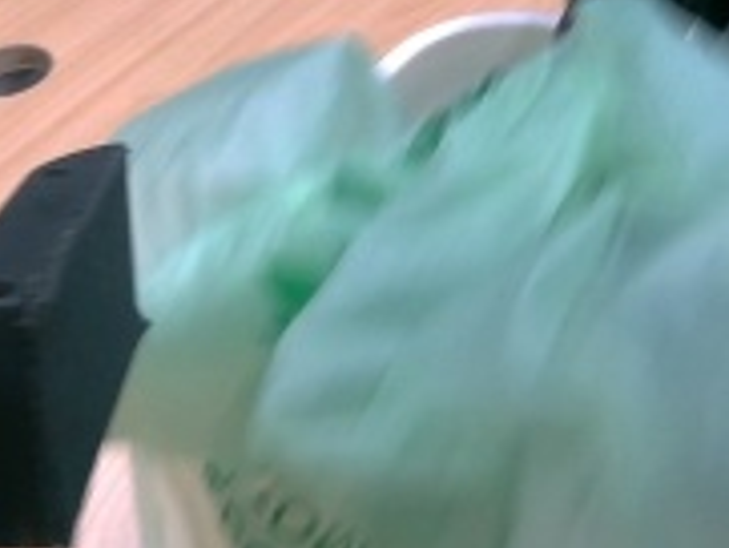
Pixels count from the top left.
### Next, the distance between the point at (432,312) and the point at (388,2).
[A] 43.9 centimeters
[B] 70.6 centimeters
[C] 27.2 centimeters
A

### Next, the distance between the point at (364,348) and the point at (26,94).
[A] 21.0 centimeters
[B] 10.6 centimeters
[C] 41.7 centimeters
[D] 5.4 centimeters
C

### Next, the distance between the point at (714,296) and the point at (102,58).
[A] 45.0 centimeters
[B] 63.8 centimeters
A

